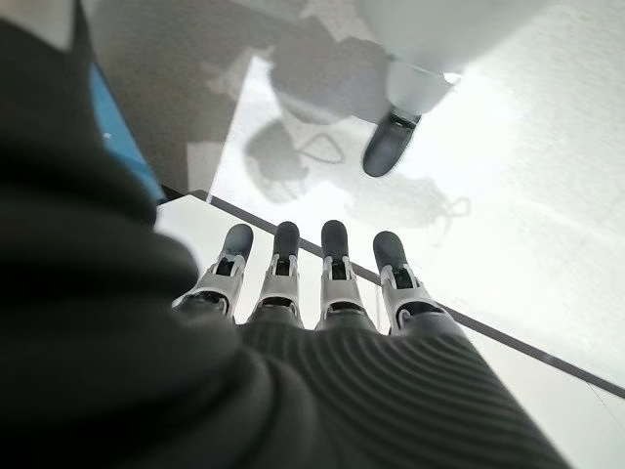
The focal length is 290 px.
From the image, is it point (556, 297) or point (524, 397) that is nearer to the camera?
point (524, 397)

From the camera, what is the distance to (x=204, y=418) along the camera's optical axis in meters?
0.048

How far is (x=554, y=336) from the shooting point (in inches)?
22.17

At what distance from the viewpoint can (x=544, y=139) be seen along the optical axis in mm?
478

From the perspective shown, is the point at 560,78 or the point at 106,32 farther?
the point at 106,32

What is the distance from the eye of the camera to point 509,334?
58.4 cm

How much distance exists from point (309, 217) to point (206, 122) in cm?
29.1

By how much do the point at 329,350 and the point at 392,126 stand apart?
0.502 m

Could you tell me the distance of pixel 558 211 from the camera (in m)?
0.503

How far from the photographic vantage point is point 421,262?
58.6 cm

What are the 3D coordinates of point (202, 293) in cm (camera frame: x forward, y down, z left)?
(10.0, 2.0, 2.9)

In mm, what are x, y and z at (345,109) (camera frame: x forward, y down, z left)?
(534, -232, -105)

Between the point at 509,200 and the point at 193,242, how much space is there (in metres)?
0.546

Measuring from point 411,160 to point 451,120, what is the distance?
3.45 inches

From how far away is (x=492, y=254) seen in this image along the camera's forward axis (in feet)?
1.804

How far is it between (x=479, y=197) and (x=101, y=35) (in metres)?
0.822

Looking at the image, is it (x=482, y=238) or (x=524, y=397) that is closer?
(x=524, y=397)

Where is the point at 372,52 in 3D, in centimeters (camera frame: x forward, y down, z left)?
(49.5, -31.2, -14.3)

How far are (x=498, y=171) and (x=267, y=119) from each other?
428 mm

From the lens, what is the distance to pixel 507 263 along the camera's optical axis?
21.57 inches

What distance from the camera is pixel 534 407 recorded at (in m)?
0.393
